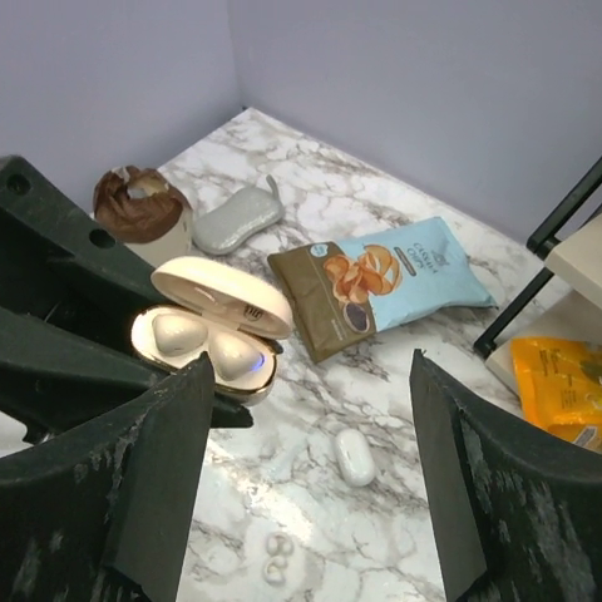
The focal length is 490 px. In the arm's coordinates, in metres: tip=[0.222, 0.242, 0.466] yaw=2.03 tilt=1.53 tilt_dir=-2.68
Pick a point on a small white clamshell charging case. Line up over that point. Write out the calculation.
Small white clamshell charging case: pixel (228, 310)
Spot straight below the gripper: (316, 589)
Offset right in the picture ≈ -0.030 m
Offset up in the picture ≈ 0.030 m
Picture right, in the arm's axes = (cos(yaw), sin(yaw)) = (cos(2.03), sin(2.03)) = (-0.443, 0.896)
Picture up, in the arm's axes = (-sin(yaw), cos(yaw)) = (-0.896, -0.443)
Move = offset right * picture right + offset up * picture up = -0.030 * (-0.443, 0.896) + 0.030 * (-0.896, -0.443) = (-0.014, -0.040) m
Goal = tip + move = (0.222, 0.242) + (-0.014, -0.040) = (0.208, 0.202) m
Distance to move = sqrt((-0.014)^2 + (-0.040)^2) = 0.042 m
Already lined up (within 0.02 m)? 0.042 >= 0.02, so no
